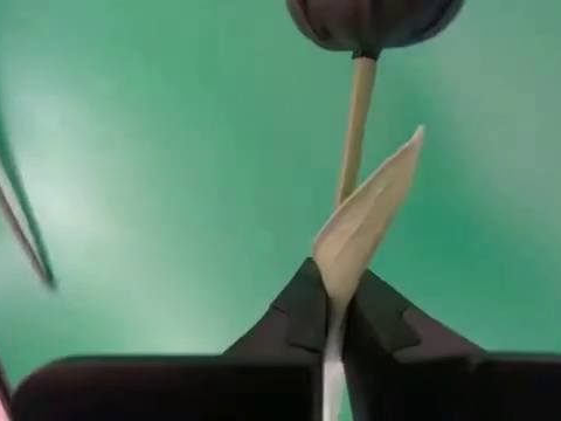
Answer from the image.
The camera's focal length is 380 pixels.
[request] Tell me the distance between the pale leaf at 368,222 and the spot at 216,237. In inches, please. Format: JSON
[reply] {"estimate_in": 5.4}
[request] Work out which of the pale leaf at 368,222 and the spot at 216,237 is closer to the camera. Format: JSON
[reply] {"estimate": "pale leaf at 368,222"}
[request] Depth check: which is nearer the camera, the spot at 437,299 or the spot at 173,243? Format: JSON
[reply] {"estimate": "spot at 437,299"}
